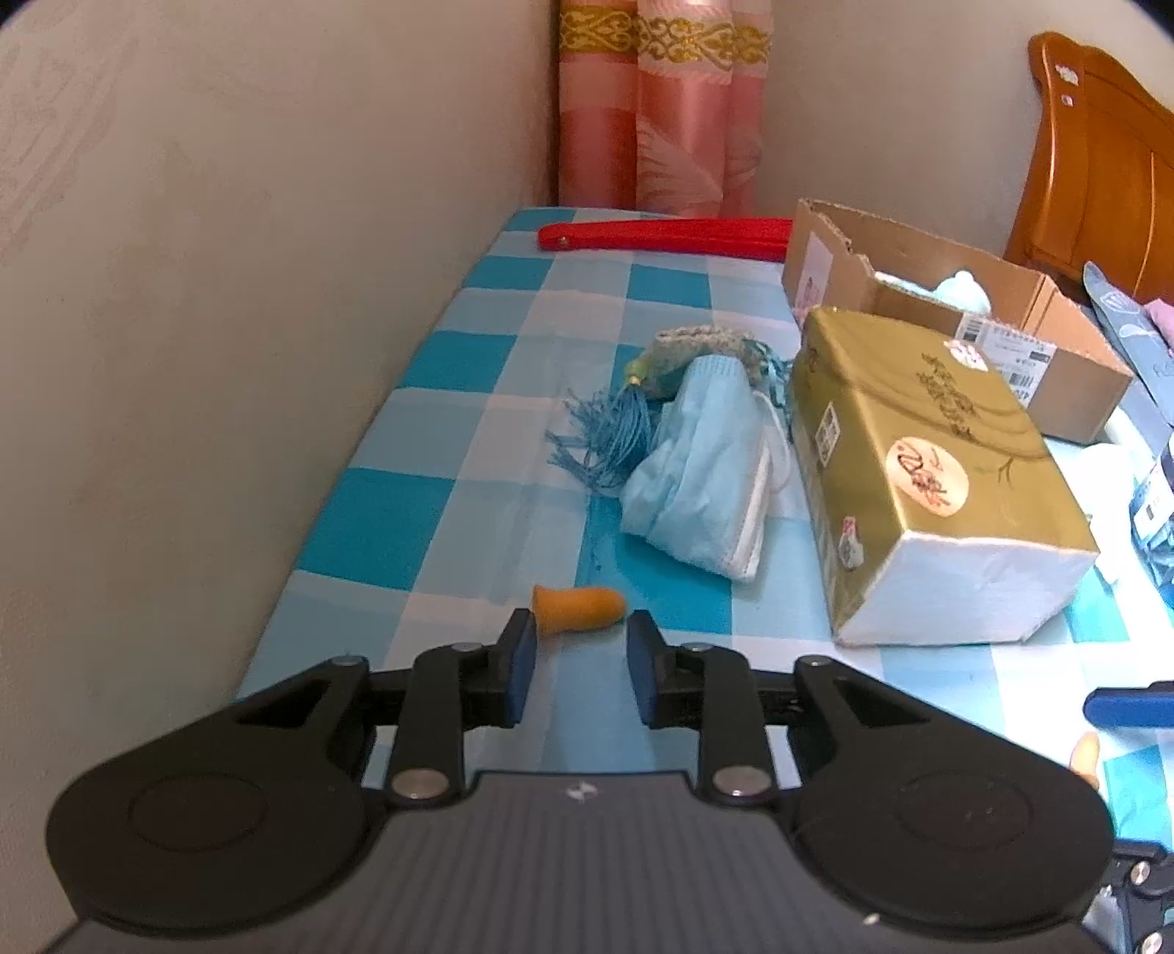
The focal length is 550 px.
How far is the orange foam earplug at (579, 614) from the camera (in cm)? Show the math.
True size ≈ 1.4 cm
Opposite edges: (579, 587), (579, 632)
Size in the image = 632 − 587 = 45 px
Distance = focal length × true size ÷ size in the image = 550 × 1.4 ÷ 45 = 17.1 cm
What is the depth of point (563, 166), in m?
0.54
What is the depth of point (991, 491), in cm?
13.7
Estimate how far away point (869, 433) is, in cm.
15.7
